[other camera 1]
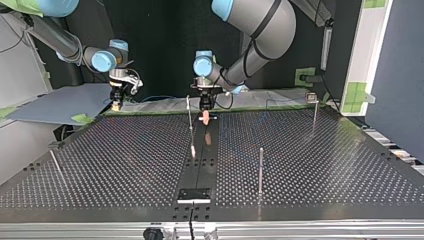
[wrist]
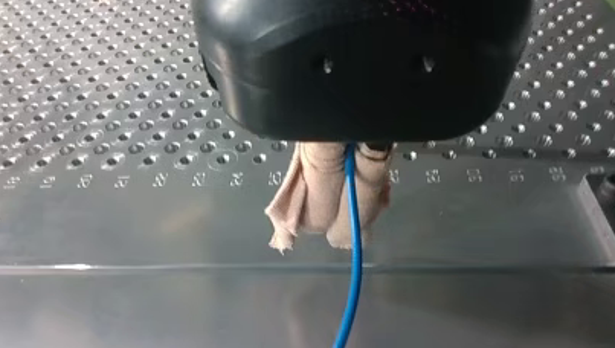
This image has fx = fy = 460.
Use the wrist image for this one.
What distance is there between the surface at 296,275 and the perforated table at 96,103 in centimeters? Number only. 18.5
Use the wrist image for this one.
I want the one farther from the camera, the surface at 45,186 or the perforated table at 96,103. perforated table at 96,103
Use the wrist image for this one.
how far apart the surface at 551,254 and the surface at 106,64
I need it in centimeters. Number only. 29.7
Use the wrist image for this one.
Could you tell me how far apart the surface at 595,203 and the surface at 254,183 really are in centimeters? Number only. 16.1
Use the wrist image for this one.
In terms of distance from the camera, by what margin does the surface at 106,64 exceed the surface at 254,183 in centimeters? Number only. 9.0
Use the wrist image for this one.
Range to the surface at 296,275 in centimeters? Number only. 19.4
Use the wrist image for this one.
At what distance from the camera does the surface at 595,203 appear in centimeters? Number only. 21.2
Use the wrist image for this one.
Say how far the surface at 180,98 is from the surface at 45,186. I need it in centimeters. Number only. 9.4
